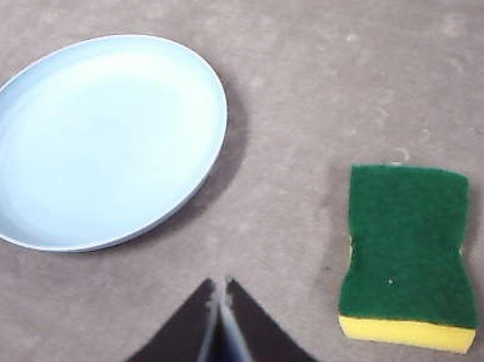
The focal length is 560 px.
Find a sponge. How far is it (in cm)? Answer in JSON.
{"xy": [409, 256], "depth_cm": 31.0}
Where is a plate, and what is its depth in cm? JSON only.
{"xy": [95, 139], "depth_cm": 43.5}
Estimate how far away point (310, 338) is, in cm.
32.5
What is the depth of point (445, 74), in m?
0.418
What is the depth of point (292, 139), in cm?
41.0
